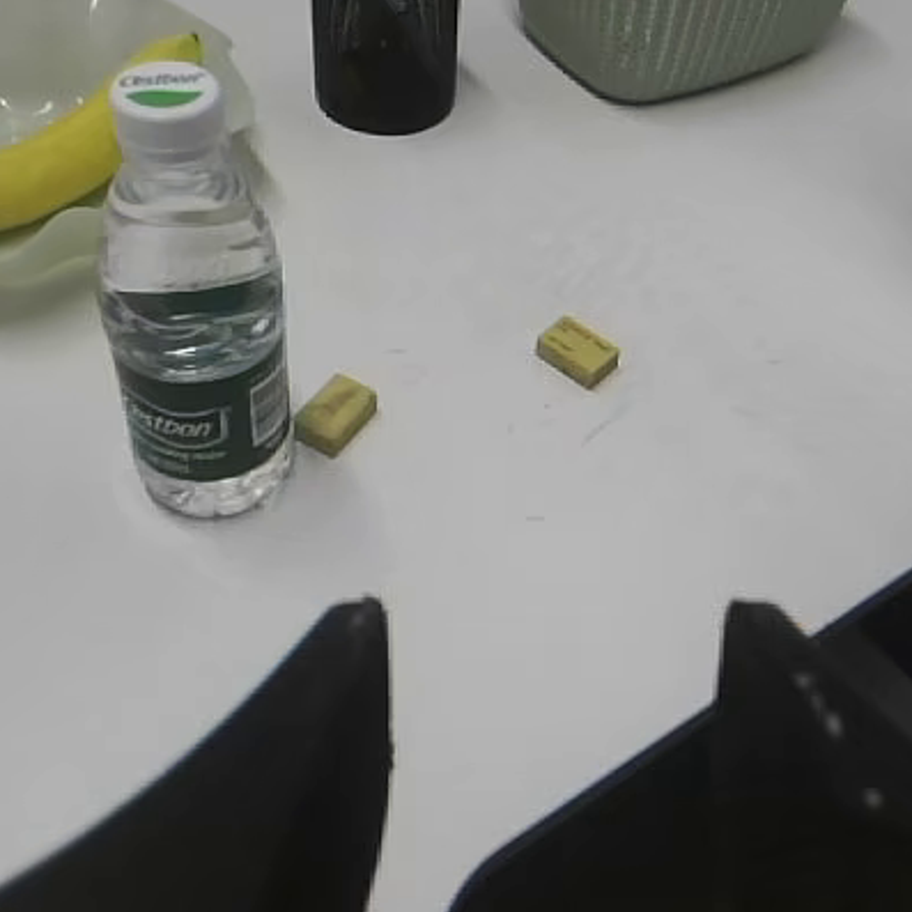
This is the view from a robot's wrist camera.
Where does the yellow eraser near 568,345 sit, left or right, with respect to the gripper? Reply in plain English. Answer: The answer is right.
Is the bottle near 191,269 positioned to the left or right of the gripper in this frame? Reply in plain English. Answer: Left.
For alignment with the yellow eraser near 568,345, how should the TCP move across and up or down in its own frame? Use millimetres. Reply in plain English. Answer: Go 13 mm right and 89 mm down.
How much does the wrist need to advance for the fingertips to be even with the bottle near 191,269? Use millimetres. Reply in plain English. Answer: I'd say 236 mm.
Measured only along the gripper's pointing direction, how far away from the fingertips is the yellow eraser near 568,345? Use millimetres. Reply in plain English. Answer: About 368 mm, forward only.
